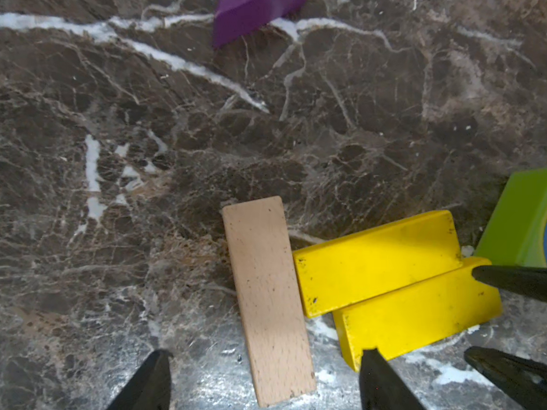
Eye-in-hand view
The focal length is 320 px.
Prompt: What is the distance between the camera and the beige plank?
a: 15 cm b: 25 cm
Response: a

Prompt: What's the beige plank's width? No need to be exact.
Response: 3 cm

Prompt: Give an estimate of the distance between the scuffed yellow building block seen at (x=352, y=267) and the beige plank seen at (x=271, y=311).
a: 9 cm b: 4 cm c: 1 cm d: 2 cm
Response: b

